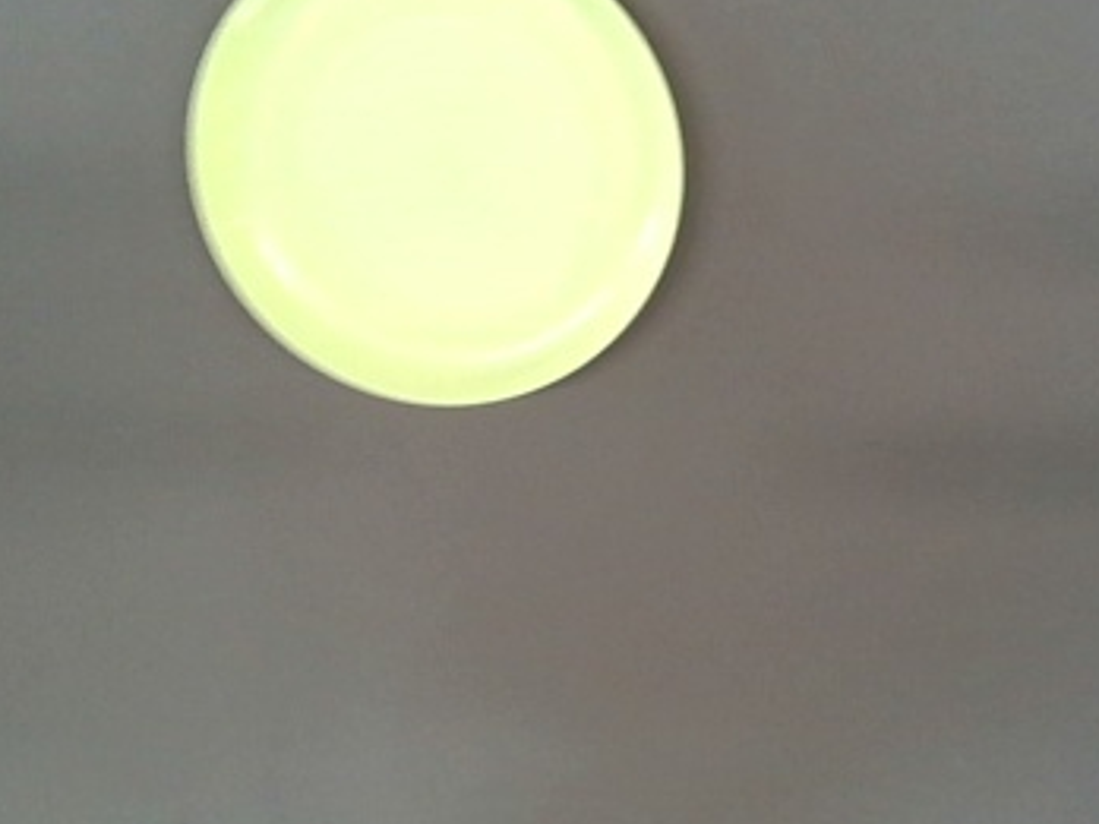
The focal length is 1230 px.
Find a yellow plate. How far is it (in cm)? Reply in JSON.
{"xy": [437, 134], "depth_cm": 46.8}
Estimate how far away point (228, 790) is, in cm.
59.3
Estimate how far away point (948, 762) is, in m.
0.576
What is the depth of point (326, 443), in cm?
52.1
